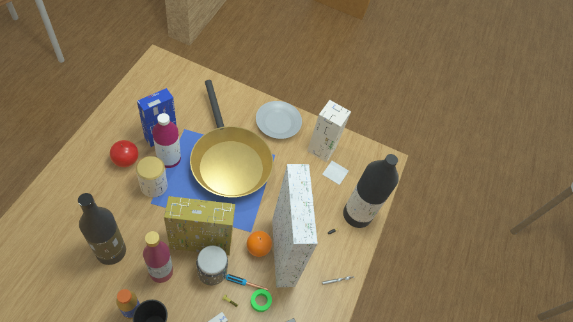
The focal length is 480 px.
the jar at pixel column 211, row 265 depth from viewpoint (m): 1.16
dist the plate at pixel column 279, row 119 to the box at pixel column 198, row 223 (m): 0.53
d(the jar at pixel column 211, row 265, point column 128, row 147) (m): 0.42
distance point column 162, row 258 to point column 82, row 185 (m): 0.40
